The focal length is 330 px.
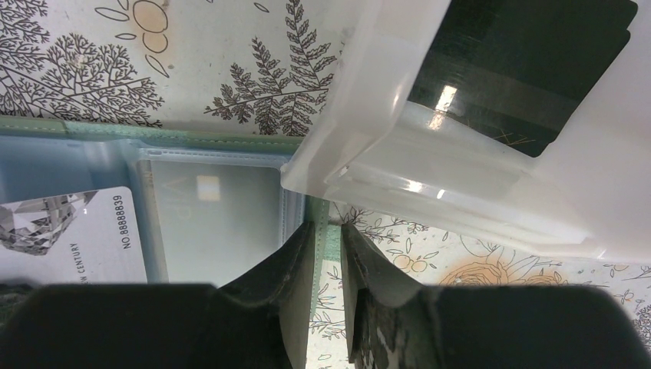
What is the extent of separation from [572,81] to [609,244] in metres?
0.062

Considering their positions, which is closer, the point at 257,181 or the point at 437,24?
the point at 437,24

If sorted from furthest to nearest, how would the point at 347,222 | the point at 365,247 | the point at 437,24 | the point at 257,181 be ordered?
1. the point at 347,222
2. the point at 257,181
3. the point at 365,247
4. the point at 437,24

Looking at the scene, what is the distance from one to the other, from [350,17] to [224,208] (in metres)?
0.086

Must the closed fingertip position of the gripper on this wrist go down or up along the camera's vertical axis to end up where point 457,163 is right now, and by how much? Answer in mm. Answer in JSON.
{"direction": "up", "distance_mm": 29}

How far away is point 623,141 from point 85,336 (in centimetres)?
19.6

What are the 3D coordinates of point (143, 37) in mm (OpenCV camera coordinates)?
(-64, -52, 113)

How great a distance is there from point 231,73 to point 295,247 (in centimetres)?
6.7

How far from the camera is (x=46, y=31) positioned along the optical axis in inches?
4.31

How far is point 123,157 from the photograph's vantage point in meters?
0.124

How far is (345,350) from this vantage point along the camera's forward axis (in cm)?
20.3

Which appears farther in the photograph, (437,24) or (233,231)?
(233,231)

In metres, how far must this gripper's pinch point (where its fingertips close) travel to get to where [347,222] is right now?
0.011

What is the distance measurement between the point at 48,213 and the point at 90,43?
59 mm

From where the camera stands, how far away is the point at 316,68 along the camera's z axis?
0.122 meters

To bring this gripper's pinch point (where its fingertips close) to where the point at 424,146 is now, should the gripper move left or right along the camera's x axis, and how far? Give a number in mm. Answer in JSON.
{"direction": "right", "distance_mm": 39}

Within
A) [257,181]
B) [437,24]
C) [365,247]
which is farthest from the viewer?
[257,181]

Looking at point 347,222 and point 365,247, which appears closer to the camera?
point 365,247

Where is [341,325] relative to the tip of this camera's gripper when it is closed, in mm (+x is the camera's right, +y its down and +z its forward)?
(8, 61, 42)

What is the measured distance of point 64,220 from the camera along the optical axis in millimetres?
114

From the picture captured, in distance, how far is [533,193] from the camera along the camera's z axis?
0.144 meters

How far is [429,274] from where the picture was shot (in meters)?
0.177

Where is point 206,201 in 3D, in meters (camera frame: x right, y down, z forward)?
(-0.049, 0.005, 0.132)

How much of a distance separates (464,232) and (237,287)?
0.282 feet

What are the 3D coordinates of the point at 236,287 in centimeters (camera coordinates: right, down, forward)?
(-2.1, 2.3, 7.6)

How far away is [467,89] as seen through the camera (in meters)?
0.125

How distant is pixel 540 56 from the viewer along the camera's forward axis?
0.398 feet
